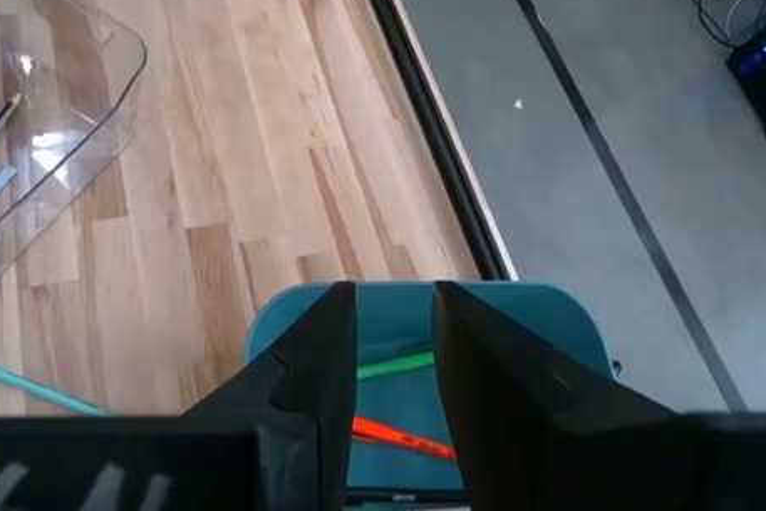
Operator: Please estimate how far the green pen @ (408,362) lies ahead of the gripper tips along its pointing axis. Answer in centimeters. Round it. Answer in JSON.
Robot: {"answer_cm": 31}
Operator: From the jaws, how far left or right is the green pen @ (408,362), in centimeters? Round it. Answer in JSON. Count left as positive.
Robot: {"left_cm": -4}
